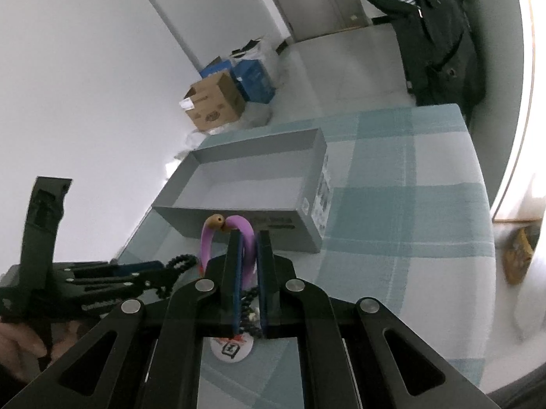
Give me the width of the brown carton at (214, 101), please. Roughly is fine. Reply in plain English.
Maybe 0.29 meters.
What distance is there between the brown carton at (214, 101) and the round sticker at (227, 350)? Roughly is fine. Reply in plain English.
Close to 1.12 meters.
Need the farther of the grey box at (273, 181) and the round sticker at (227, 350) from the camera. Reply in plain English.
It would be the grey box.
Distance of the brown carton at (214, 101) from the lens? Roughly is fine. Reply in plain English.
Approximately 1.15 meters.
